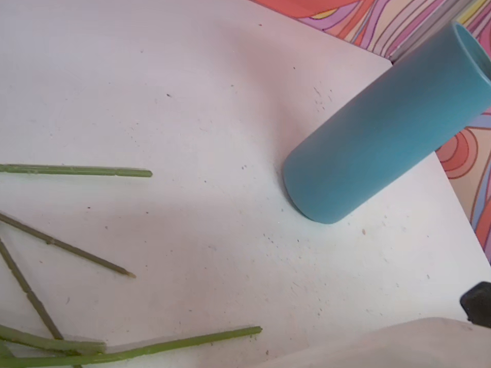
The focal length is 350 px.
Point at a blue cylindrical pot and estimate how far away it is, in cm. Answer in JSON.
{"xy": [443, 83], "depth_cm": 27.6}
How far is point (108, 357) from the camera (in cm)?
23.2
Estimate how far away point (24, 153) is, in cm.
26.5
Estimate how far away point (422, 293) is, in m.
0.47
